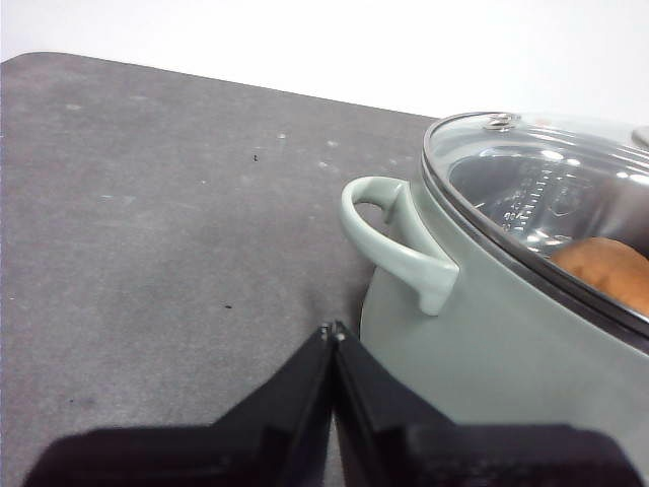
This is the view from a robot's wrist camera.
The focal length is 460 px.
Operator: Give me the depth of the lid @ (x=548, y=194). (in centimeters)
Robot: That's 31.6cm.
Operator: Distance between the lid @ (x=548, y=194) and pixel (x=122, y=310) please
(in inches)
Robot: Somewhere around 11.3in.
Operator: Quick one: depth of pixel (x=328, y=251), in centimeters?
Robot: 37.8cm, roughly.
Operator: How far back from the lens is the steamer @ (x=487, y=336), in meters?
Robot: Approximately 0.183m.
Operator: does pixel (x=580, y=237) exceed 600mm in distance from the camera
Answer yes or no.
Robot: no
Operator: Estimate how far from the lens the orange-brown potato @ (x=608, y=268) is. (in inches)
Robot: I'd say 9.3in.
